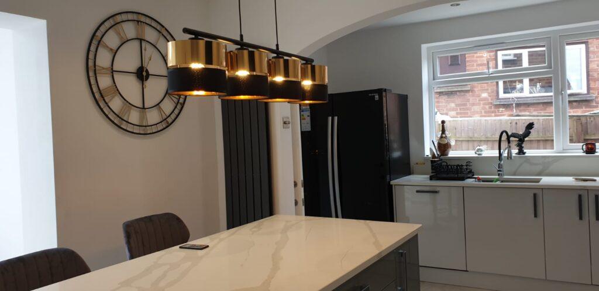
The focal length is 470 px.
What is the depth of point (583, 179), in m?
3.73
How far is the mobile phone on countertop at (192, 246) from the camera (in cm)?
211.3
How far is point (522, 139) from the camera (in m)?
4.28
